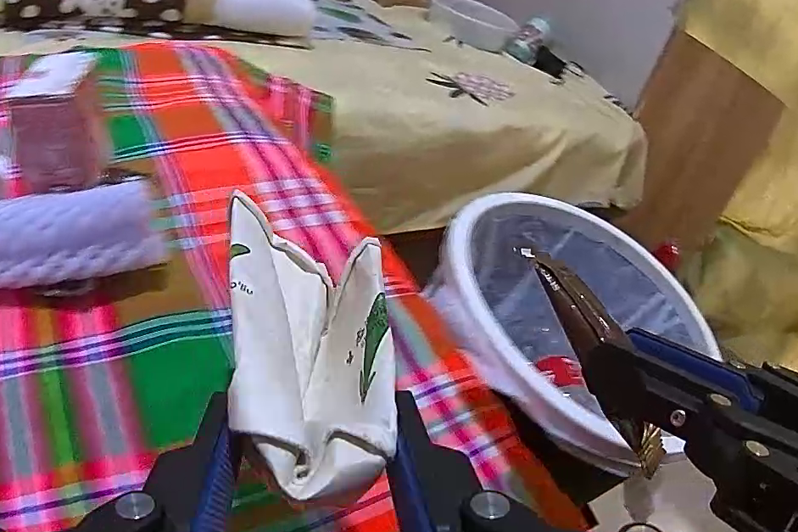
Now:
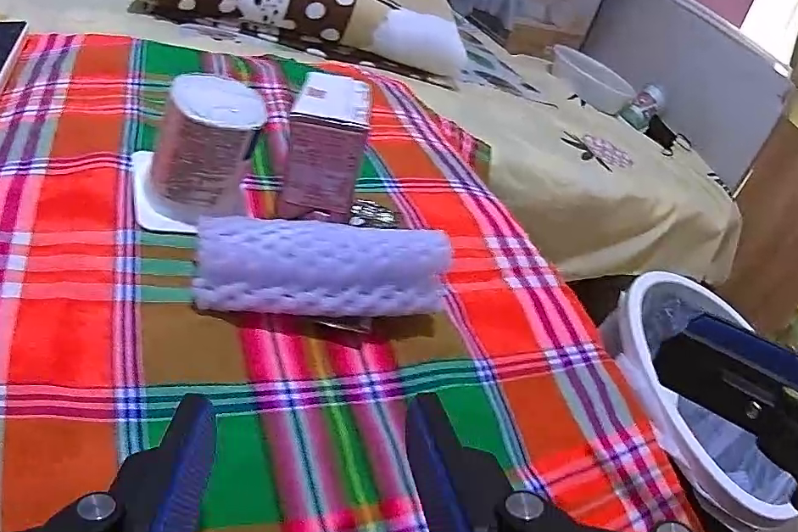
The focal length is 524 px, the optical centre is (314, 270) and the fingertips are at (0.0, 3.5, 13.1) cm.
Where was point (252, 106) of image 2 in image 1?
out of view
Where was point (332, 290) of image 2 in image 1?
[40, 259]
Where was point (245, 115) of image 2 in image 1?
out of view
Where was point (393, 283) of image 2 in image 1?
[98, 242]
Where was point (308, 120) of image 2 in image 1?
[21, 102]
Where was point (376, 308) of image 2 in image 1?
[86, 268]
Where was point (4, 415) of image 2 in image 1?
out of view
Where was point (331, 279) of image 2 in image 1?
[37, 248]
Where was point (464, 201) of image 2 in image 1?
[240, 151]
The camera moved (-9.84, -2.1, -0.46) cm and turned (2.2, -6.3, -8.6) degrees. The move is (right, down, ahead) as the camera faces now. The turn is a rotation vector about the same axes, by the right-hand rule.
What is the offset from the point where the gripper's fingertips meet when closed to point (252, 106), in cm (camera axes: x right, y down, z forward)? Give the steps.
Match in image 1: out of view, so can't triangulate
Estimated depth ~ 23.4 cm
Right of the camera ~ -2.9 cm
Down from the camera ~ -7.7 cm
Offset = (right, down, depth) - fingertips = (-2.9, -7.7, 23.4) - (0.0, 3.5, 13.1) = (-2.9, -11.2, 10.3) cm
Between the fingers? no
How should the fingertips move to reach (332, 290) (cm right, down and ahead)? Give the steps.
Match in image 1: (40, 259)
Lens distortion: too large to triangulate
Estimated depth ~ 21.5 cm
Right of the camera = (x - centre x) * depth / focal length = (332 - 314) * 21.5 / 524 = 0.7 cm
Down from the camera = (y - centre y) * depth / focal length = (290 - 270) * 21.5 / 524 = 0.8 cm
Offset = (right, down, depth) - fingertips = (0.7, 0.8, 21.5) - (0.0, 3.5, 13.1) = (0.7, -2.7, 8.4) cm
Between the fingers? no
